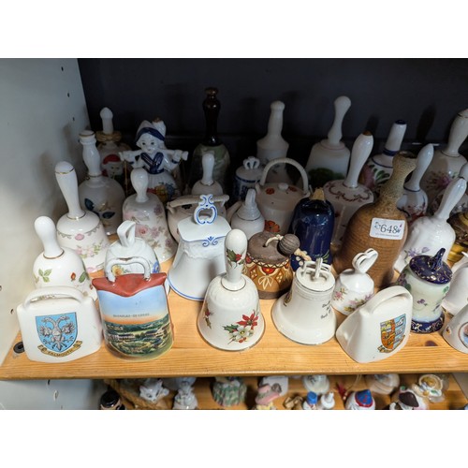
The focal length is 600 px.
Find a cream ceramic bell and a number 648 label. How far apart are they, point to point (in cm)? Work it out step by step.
Cream ceramic bell: at (232, 302), depth ≈ 64.5 cm
Number 648 label: at (387, 228), depth ≈ 68.7 cm
Gap in the image plane ≈ 19.4 cm
Depth gap = 68.7 - 64.5 = 4.2 cm
Distance = sqrt(gap in the image plane^2 + depth gap^2) = sqrt(19.4^2 + 4.2^2) = 19.8 cm
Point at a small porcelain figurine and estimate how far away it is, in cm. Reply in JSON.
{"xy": [155, 159], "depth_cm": 74.9}
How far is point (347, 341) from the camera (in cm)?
66.7
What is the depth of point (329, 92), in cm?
82.1
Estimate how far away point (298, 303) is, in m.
0.669
